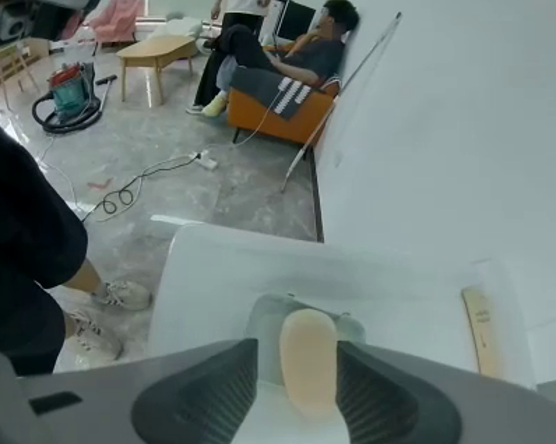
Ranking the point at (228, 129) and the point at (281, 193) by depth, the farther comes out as the point at (228, 129).
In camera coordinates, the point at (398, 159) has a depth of 0.618m.
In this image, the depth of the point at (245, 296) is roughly 0.195m.
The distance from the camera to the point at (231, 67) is 1.273m.
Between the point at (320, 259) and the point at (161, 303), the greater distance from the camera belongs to the point at (320, 259).
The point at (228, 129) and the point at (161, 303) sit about 1.741m from each other.
